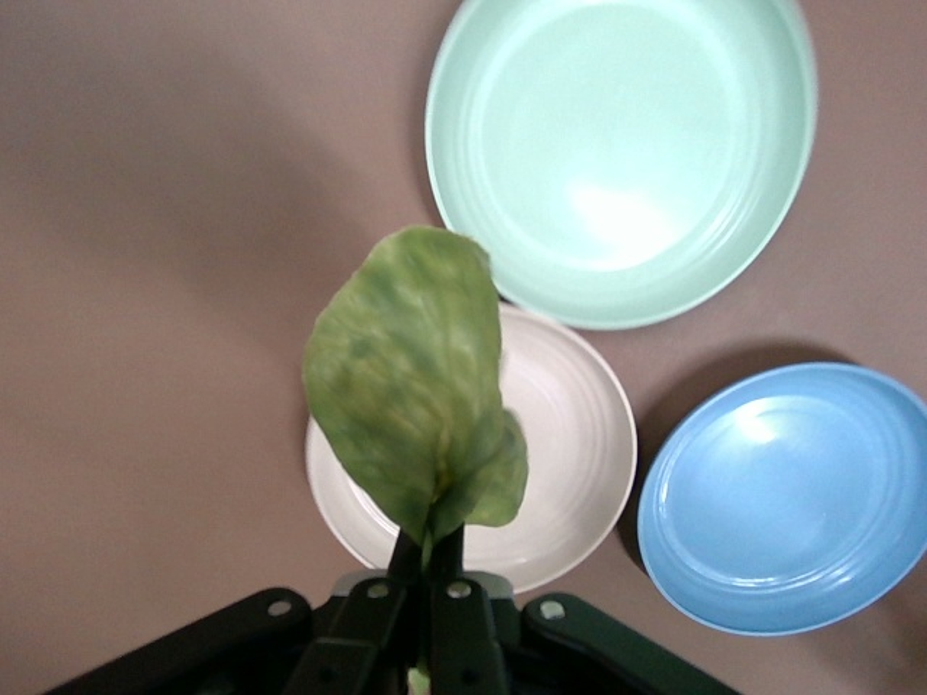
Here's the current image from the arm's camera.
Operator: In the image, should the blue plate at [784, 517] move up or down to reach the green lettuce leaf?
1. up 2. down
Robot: 1
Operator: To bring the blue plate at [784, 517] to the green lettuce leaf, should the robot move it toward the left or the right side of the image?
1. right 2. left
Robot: 2
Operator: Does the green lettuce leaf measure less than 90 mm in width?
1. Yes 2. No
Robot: 1
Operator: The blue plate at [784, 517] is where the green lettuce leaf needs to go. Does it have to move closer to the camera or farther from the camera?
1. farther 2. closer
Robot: 1
